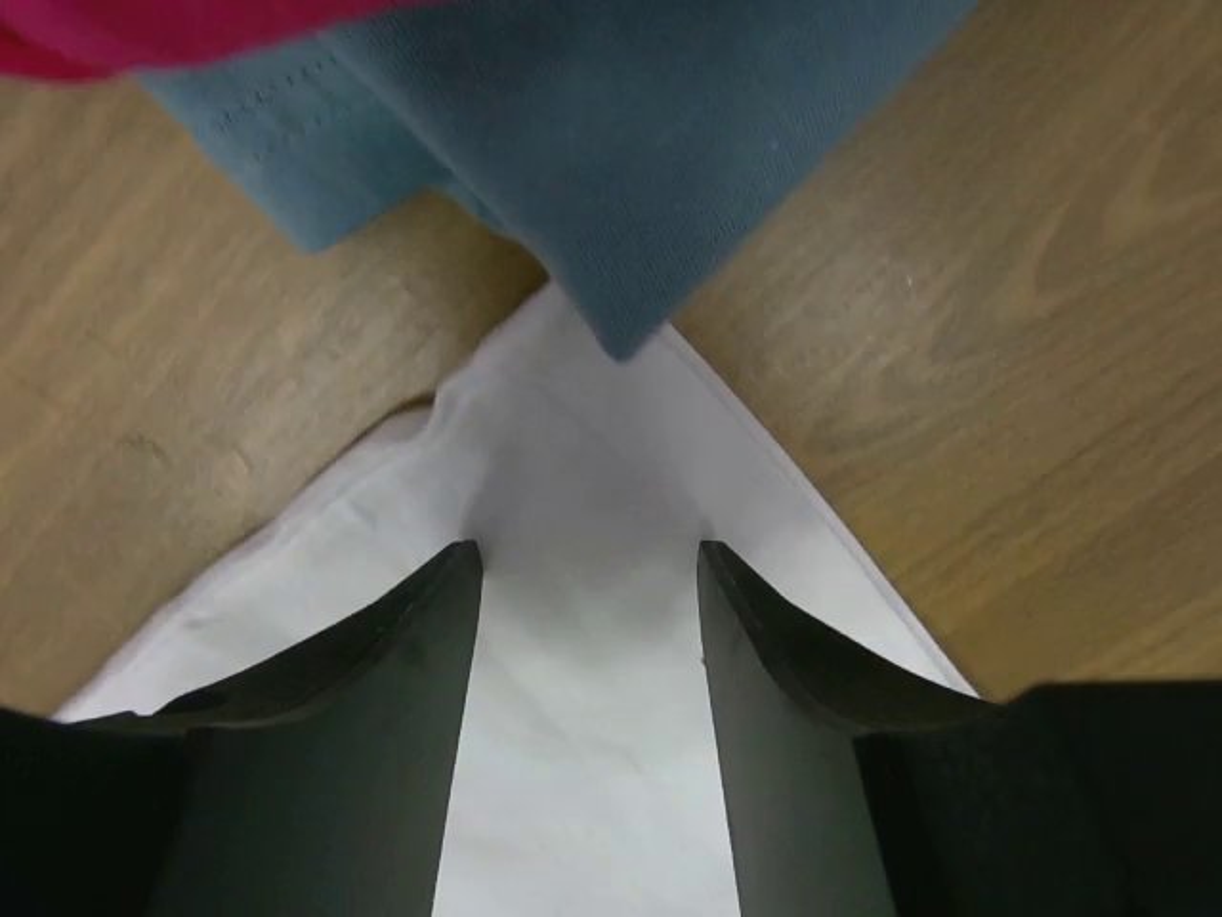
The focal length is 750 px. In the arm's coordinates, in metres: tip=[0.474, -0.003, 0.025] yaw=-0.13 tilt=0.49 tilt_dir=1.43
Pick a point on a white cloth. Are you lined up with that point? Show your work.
White cloth: at (587, 469)
Going straight down, the gripper lands at: (586, 544)
Gap right in the image: about 0.001 m
Gap up in the image: about 0.017 m
Image right, in the arm's axes = (cos(yaw), sin(yaw)) = (cos(-0.13), sin(-0.13)) = (0.992, -0.130)
Image up, in the arm's axes = (-sin(yaw), cos(yaw)) = (0.130, 0.992)
Move = gap right * image right + gap up * image up = 0.001 * (0.992, -0.130) + 0.017 * (0.130, 0.992) = (0.003, 0.017) m
New position = tip + move = (0.474, -0.003) + (0.003, 0.017) = (0.477, 0.014) m
Length of the move = sqrt(0.003^2 + 0.017^2) = 0.017 m
Lined up (within 0.02 m)? 0.017 < 0.02, so yes
